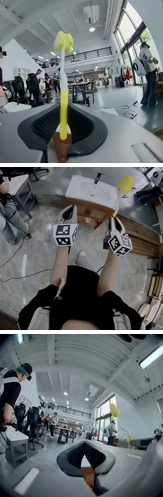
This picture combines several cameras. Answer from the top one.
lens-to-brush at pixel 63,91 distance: 0.11 metres
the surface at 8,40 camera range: 1.07 metres
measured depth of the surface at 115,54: 5.51 metres
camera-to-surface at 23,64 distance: 3.00 metres
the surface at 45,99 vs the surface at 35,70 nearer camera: the surface at 45,99
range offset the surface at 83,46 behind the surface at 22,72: 3.47 metres
